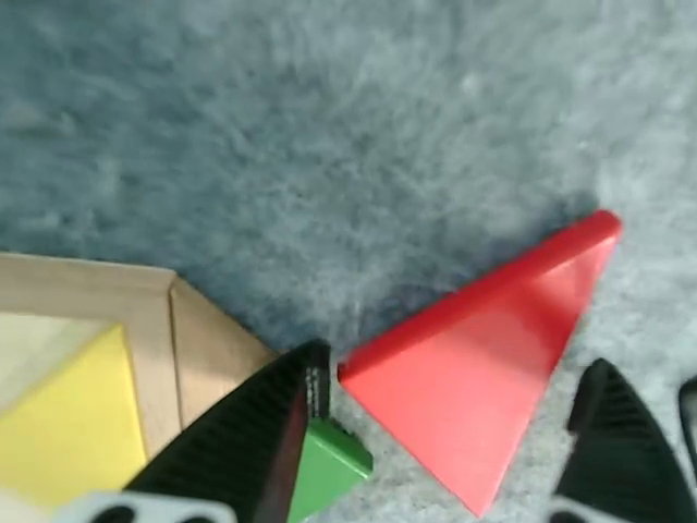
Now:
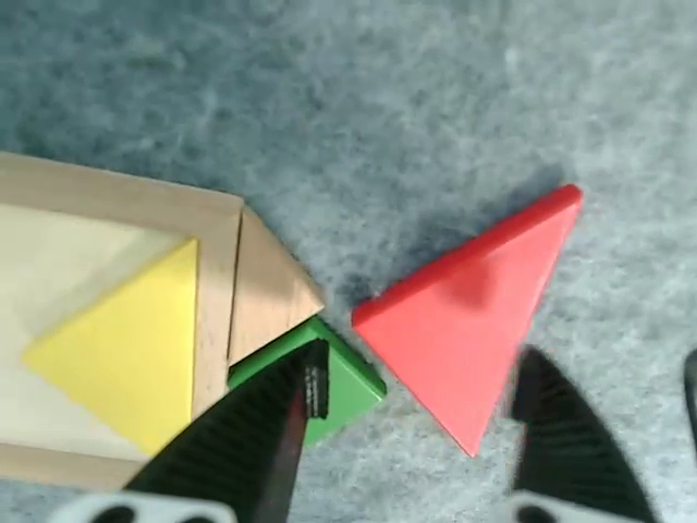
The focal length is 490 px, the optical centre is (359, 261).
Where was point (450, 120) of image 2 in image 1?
[406, 164]
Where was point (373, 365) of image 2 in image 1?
[355, 435]
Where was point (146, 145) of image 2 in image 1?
[52, 221]
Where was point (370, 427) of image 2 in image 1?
[361, 500]
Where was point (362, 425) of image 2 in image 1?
[351, 498]
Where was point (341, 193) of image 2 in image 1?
[287, 256]
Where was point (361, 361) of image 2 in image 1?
[340, 432]
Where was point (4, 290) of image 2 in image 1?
out of view
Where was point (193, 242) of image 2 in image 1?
[117, 328]
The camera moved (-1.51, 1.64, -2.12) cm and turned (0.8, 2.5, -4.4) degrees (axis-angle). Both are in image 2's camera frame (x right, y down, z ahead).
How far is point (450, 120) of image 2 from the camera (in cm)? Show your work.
In image 1: (406, 164)
Lens distortion: small
With the camera's turn undone = (406, 164) rotated by (-0.8, -2.5, 4.4) degrees = (391, 174)
Parallax in x = 391 - 450 = -59 px
Pixels from centre = 391 - 359 = 32 px
Depth = (focal length * move right - pixels from centre * move ahead) / parallax = (490 * (-1.51) - 32 * (-2.12)) / (-59) = (-739.9 - (-67.84)) / (-59) = -672.06 / (-59) = 11.4 cm
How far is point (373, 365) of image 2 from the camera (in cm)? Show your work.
In image 1: (355, 435)
Lens distortion: small
With the camera's turn undone = (355, 435) rotated by (-0.8, -2.5, 4.4) degrees = (320, 441)
Parallax in y = 441 - 365 = 76 px
Pixels from centre = 441 - 261 = 180 px
Depth = (focal length * move down - pixels from centre * move ahead) / parallax = (490 * 1.64 - 180 * (-2.12)) / 76 = (803.6 - (-381.6)) / 76 = 1185.2 / 76 = 15.6 cm
